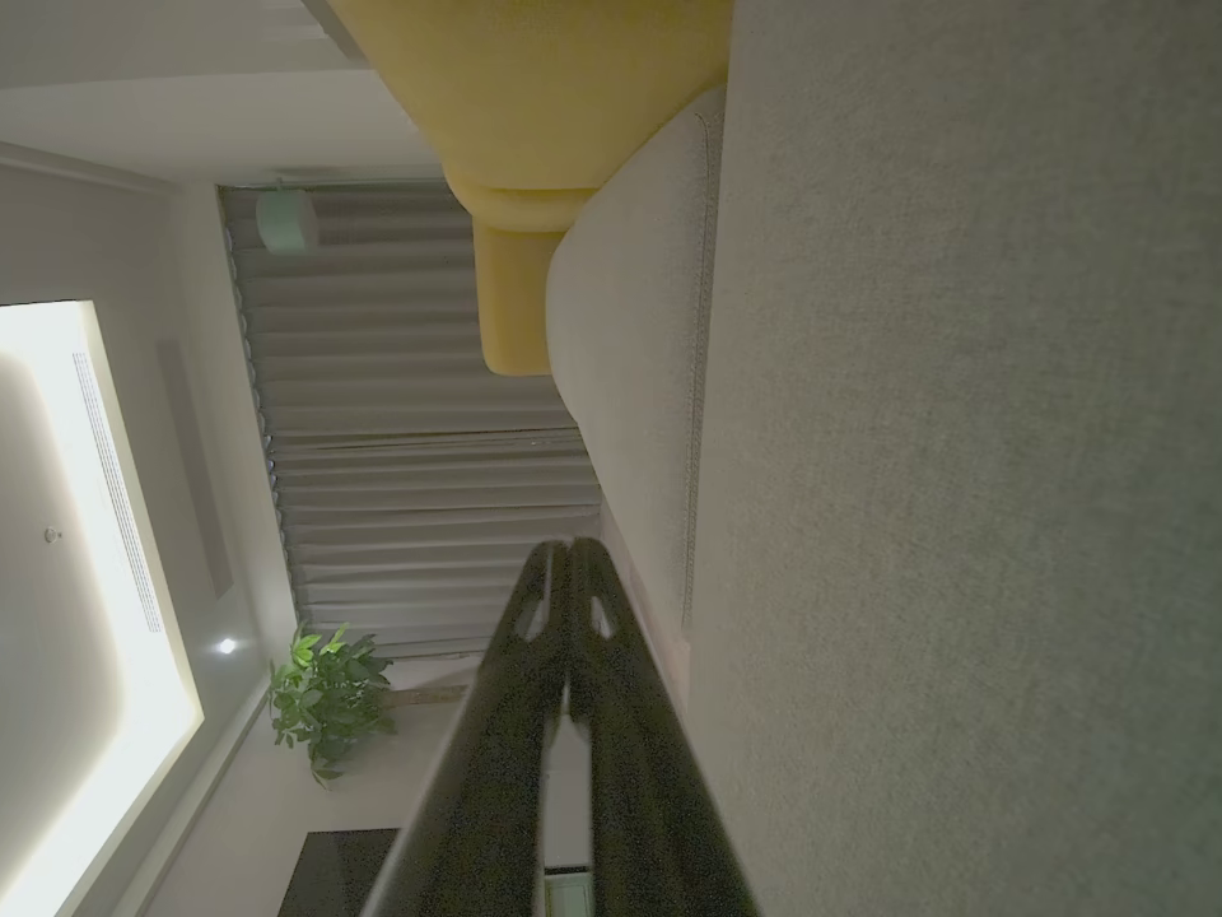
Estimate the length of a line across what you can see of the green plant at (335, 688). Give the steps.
Physical size ~ 69.0 cm
Endpoints: (275, 738), (375, 655)
Size in pixels = sqrt((375 - 275)**2 + (738 - 655)**2) = 130 px
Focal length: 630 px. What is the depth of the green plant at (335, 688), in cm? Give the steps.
Depth = focal length * physical size / size in pixels = 630 * 69.0 / 130 = 334.4 cm
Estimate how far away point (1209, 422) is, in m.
0.100
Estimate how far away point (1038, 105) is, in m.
0.129
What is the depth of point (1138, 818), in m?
0.115
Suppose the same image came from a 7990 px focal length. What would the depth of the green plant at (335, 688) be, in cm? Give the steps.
Depth = focal length * physical size / size in pixels = 7990 * 69.0 / 130 = 4240.8 cm
